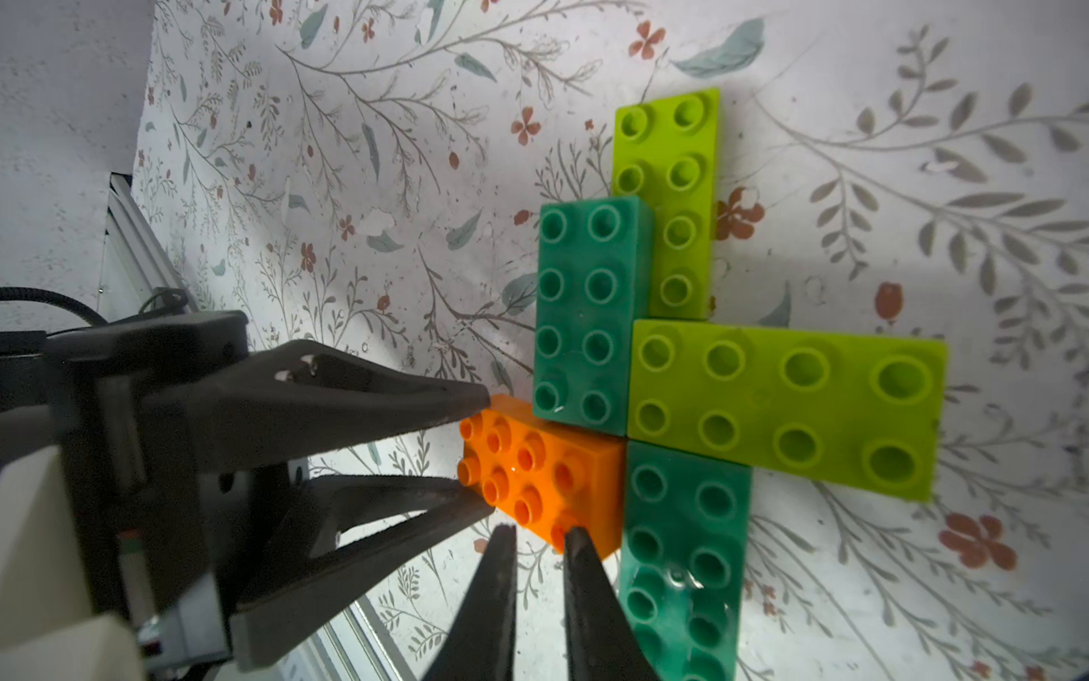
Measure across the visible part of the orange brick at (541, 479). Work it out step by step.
Physical span ≈ 3.4 cm
Endpoints: (524, 526), (562, 424)
Span in pixels = sqrt((562 - 524)^2 + (526 - 424)^2) = 109 px
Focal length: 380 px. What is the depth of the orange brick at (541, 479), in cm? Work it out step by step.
Depth = focal length * physical span / span in pixels = 380 * 3.4 / 109 = 11.9 cm
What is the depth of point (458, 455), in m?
0.195
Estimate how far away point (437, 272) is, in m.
0.197
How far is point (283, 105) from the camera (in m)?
0.265
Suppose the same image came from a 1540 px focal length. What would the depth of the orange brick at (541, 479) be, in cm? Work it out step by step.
Depth = focal length * physical span / span in pixels = 1540 * 3.4 / 109 = 48.0 cm
